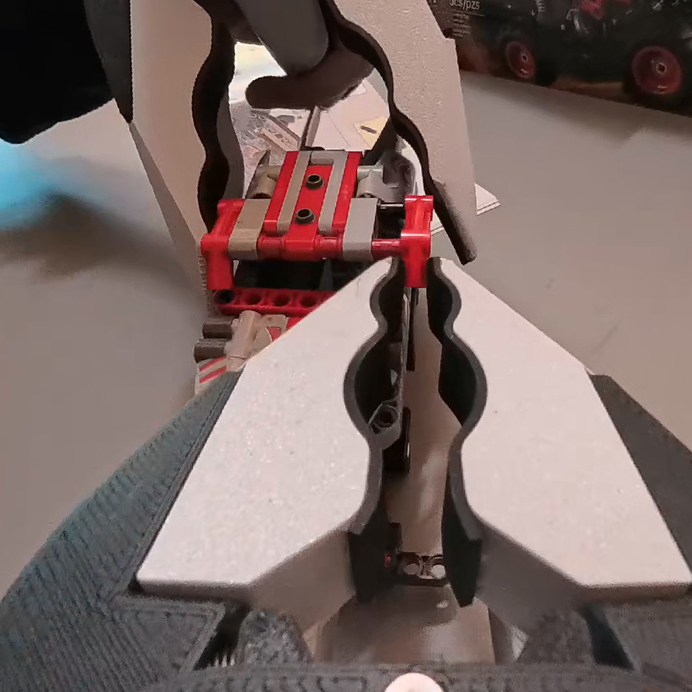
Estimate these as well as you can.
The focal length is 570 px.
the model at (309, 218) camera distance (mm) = 160
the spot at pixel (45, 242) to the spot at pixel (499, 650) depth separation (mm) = 167
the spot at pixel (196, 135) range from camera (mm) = 171
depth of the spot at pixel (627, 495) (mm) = 71
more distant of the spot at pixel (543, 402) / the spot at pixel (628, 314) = spot at pixel (628, 314)
